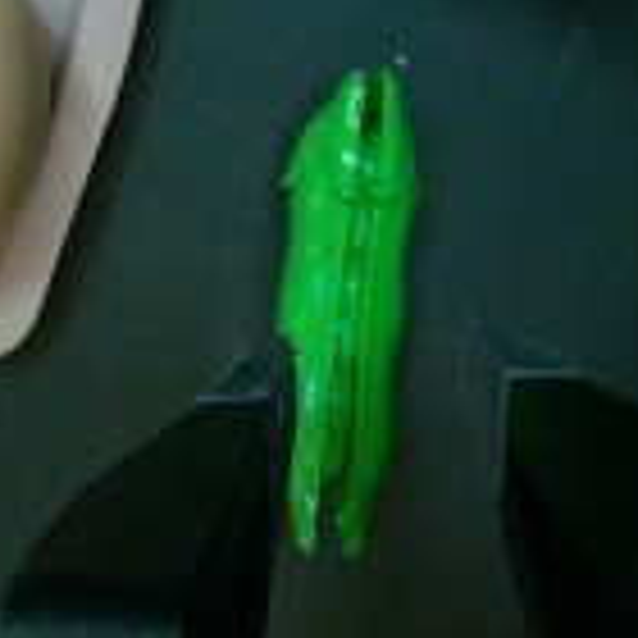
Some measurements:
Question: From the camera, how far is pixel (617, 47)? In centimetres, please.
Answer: 18.0

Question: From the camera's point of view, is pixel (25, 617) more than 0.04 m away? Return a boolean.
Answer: True

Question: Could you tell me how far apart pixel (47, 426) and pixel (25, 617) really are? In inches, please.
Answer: 5.6

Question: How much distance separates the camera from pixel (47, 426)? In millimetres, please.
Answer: 206

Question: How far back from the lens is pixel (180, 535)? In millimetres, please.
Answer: 82

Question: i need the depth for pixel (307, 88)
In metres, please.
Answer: 0.187

